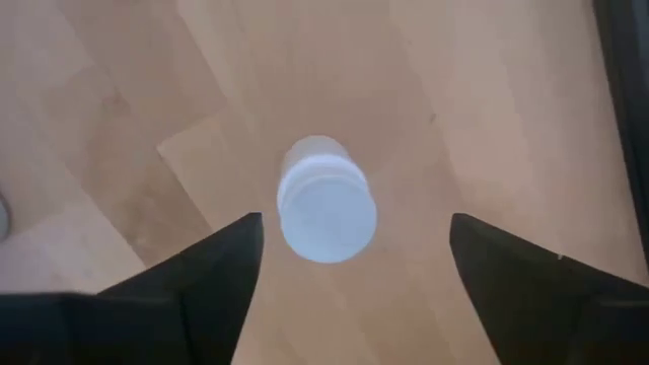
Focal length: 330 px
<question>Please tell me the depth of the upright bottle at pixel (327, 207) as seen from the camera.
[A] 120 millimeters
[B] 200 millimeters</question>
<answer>A</answer>
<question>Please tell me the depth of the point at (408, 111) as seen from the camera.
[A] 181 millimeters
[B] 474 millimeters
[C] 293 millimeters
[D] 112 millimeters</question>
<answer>A</answer>
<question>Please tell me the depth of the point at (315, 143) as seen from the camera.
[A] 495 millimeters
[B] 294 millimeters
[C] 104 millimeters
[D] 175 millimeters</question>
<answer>D</answer>
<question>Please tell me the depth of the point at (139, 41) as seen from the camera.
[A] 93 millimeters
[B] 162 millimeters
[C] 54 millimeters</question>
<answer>B</answer>
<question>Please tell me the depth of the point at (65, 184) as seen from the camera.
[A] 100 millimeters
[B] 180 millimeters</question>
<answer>B</answer>
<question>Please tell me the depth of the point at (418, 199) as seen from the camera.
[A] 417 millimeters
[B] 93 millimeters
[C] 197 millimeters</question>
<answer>C</answer>
